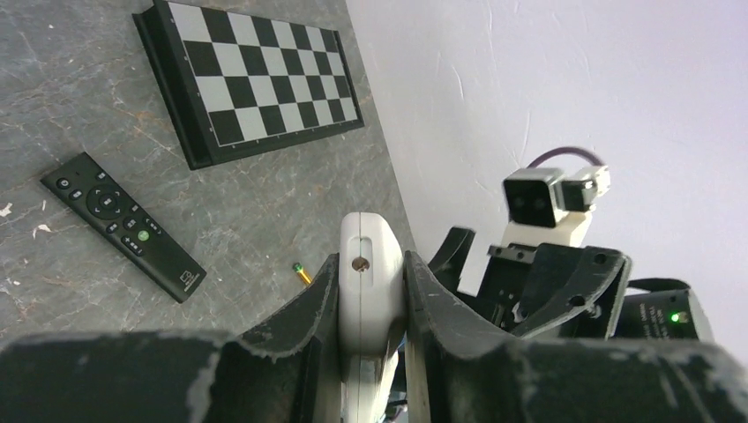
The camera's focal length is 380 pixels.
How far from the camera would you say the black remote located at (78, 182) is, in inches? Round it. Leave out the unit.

12

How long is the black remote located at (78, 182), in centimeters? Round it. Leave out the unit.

15

